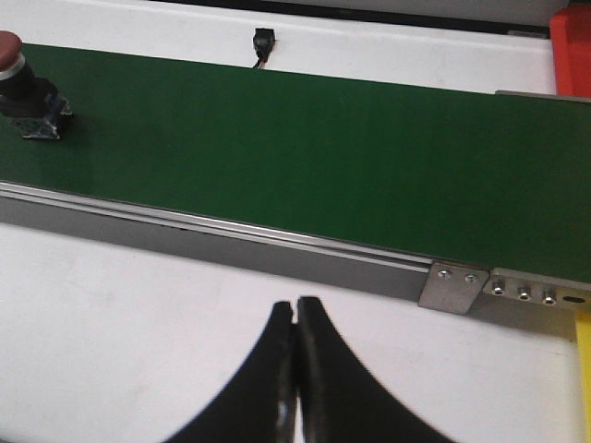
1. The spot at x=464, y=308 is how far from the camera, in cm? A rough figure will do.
roughly 31cm
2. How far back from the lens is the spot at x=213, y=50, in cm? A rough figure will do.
roughly 50cm
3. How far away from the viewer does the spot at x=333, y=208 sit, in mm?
roughly 298mm
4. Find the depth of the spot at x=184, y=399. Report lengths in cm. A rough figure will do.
roughly 31cm
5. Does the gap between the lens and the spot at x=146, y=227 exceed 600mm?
no
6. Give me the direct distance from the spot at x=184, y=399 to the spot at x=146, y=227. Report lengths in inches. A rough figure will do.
roughly 5in
